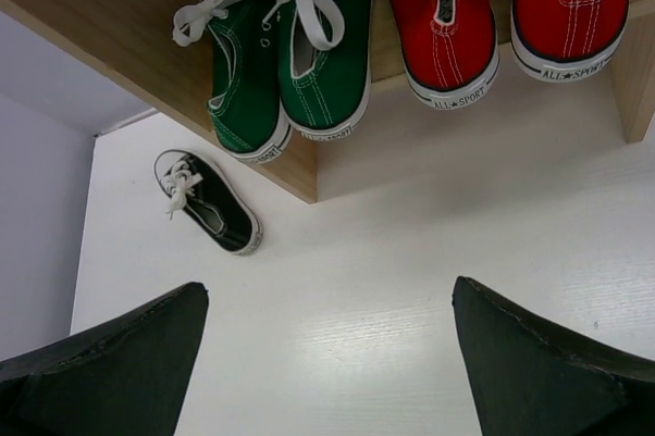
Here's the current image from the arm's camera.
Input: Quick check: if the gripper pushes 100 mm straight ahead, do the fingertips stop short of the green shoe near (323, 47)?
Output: Yep
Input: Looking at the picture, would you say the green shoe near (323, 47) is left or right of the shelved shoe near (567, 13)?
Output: Left
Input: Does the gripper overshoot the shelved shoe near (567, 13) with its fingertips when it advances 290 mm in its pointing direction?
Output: Yep
